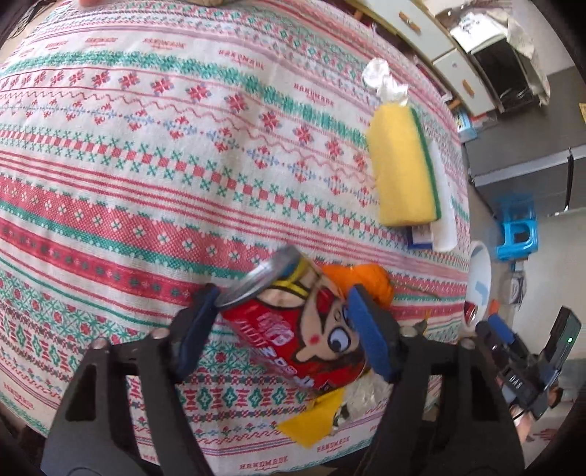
Prompt: Compute the depth of the spot at (329, 339) in camera coordinates. Give it in mm. No need to be exact. Leave out the unit.
Response: 96

Prompt: What's the depth of the spot at (461, 218) in this frame in mm? No need to be exact. Leave out the unit.
Response: 263

Prompt: Guess how far the spot at (270, 341) is from the lens. Give it in mm. No need to be exact. Leave out the unit.
Response: 86

Prompt: Is the spot at (227, 231) more than 52mm from where the picture was taken? (yes/no)
Response: yes

Prompt: the depth at the spot at (270, 151) in mm? No need to be exact. Leave out the unit.
Response: 143

